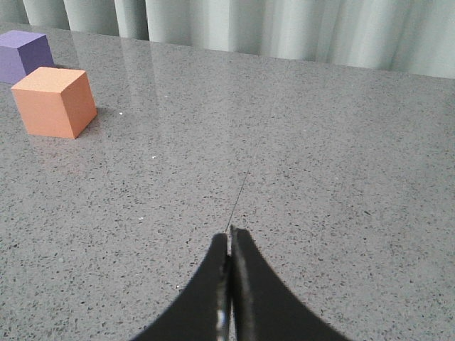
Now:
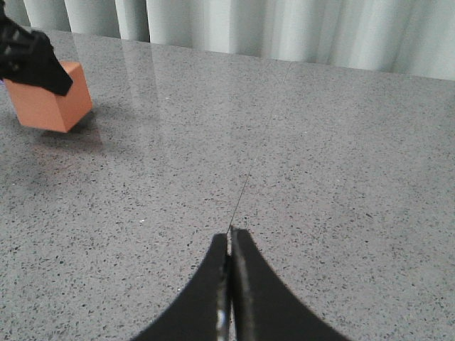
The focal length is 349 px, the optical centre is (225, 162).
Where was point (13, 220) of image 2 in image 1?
[12, 218]
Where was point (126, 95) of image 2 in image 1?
[125, 93]
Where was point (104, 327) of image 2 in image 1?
[103, 324]
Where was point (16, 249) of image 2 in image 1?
[15, 247]
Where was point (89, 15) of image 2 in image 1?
[88, 14]
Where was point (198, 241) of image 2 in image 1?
[197, 239]
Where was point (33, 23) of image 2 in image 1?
[32, 21]
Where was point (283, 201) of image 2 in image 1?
[282, 199]
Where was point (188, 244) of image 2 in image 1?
[187, 242]
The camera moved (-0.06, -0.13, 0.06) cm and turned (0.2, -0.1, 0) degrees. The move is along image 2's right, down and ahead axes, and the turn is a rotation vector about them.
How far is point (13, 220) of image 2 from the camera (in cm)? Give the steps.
In image 1: (12, 218)
Lens distortion: small
With the camera's turn undone = (12, 218) rotated by (-0.2, 0.1, 0) degrees = (13, 219)
Shift in y = 219 − 220 = -1 px, too small to triangulate
Estimated depth ≈ 32.0 cm
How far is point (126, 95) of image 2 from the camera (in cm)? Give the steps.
In image 1: (125, 93)
Lens distortion: small
With the camera's turn undone = (125, 93) rotated by (-0.2, 0.1, 0) degrees = (126, 94)
Shift in y = 94 − 95 = -1 px, too small to triangulate
Estimated depth ≈ 51.4 cm
